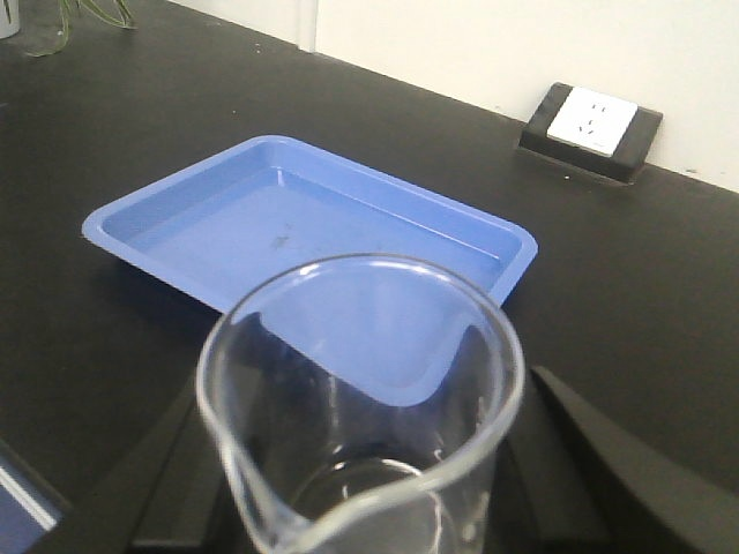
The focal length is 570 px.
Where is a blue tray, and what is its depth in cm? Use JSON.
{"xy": [273, 204], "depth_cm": 57.8}
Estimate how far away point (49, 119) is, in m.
0.683
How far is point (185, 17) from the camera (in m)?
1.071
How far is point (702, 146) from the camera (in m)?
0.734
